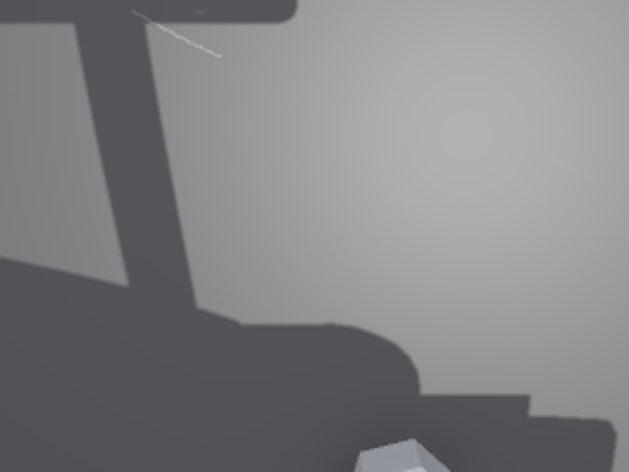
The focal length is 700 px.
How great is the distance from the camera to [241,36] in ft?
0.516

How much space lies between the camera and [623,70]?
0.159 meters

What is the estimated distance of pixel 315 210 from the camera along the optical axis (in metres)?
0.166

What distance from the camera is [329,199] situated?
0.166 meters

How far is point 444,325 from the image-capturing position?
173 millimetres

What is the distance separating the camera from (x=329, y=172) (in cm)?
16.4

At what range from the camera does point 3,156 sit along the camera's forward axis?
164 millimetres

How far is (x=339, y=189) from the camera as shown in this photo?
0.165 meters

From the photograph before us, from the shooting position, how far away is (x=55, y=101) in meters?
0.161
